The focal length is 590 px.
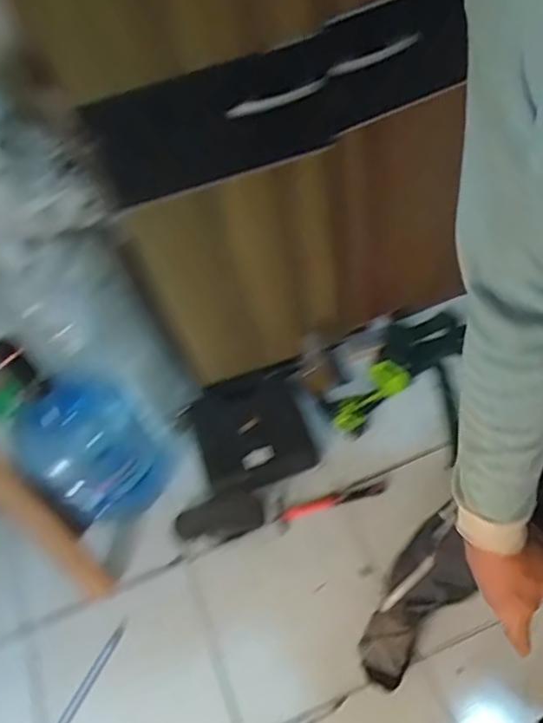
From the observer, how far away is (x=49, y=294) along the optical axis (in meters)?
1.212

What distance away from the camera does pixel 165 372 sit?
4.688 ft

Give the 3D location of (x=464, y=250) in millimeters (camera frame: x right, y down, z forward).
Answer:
(144, -83, 444)

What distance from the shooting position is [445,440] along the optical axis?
143.7 centimetres

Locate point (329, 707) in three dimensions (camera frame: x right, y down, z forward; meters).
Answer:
(0.116, 0.700, 1.177)

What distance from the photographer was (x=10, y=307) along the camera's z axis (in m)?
1.205

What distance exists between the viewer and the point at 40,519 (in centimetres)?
133.8

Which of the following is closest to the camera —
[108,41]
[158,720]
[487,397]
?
[487,397]

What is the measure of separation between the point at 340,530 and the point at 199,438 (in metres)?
0.392

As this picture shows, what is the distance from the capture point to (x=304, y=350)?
4.721ft

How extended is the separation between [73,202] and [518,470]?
34.28 inches

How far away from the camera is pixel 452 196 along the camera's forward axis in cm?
140.8

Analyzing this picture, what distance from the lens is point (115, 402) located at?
1.349 m

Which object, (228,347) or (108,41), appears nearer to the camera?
(108,41)

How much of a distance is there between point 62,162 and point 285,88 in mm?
397

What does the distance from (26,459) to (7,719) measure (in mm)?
583

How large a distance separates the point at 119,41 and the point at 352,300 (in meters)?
0.847

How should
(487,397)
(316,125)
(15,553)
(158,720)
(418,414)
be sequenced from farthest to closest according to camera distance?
(418,414)
(15,553)
(158,720)
(316,125)
(487,397)

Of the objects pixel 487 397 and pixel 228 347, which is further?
pixel 228 347

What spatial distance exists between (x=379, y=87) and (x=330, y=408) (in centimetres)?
77.1

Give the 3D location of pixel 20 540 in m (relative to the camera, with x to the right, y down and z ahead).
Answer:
(-0.564, 0.403, 1.325)

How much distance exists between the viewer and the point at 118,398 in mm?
1350

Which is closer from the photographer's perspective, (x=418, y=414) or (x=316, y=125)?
(x=316, y=125)
